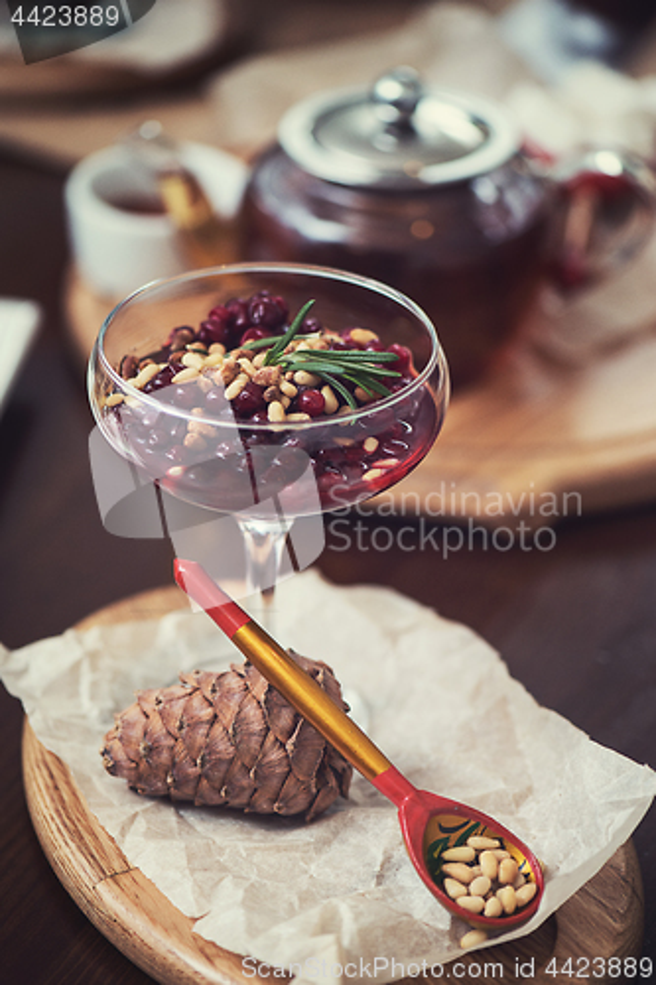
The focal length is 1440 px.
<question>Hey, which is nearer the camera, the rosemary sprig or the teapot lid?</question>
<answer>The rosemary sprig, I think.</answer>
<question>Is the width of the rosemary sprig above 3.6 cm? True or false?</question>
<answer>False.</answer>
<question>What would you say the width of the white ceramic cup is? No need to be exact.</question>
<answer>Best guess: 6 cm.</answer>
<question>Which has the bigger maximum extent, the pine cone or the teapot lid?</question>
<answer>The teapot lid is bigger in reality.</answer>
